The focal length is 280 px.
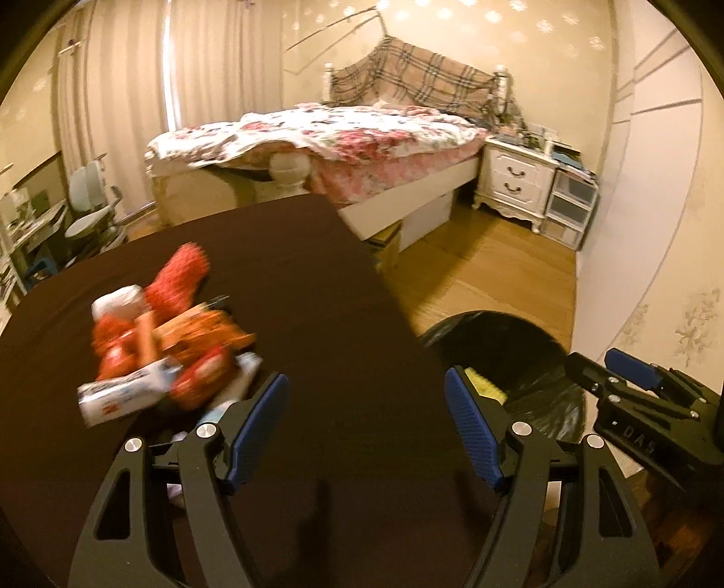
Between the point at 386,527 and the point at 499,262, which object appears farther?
the point at 499,262

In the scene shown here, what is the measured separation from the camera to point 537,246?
58.63 inches

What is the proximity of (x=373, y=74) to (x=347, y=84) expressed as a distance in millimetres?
345

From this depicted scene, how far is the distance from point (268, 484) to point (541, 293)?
1.39 metres

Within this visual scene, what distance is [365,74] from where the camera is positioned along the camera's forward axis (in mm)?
1919

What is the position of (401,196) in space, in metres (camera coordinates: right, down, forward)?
(0.151, -0.428, 1.036)

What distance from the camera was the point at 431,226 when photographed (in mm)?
1487

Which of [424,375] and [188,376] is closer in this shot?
[188,376]

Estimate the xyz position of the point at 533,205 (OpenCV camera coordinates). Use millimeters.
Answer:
(1147, -663, 1520)

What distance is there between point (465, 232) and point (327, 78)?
89.70 inches

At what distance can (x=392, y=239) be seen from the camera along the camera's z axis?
1.11 meters

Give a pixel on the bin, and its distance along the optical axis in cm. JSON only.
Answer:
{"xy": [534, 343], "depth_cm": 37.4}

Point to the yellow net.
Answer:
(487, 386)

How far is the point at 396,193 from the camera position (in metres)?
1.00

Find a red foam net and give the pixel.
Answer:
[183,271]

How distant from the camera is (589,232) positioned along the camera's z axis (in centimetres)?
131.9

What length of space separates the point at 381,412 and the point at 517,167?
1890 mm

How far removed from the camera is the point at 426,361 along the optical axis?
0.619ft

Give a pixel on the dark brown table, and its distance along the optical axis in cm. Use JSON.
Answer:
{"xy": [316, 290], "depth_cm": 24.6}

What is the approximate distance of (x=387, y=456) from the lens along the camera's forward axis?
14.1cm

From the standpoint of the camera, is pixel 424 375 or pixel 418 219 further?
pixel 418 219
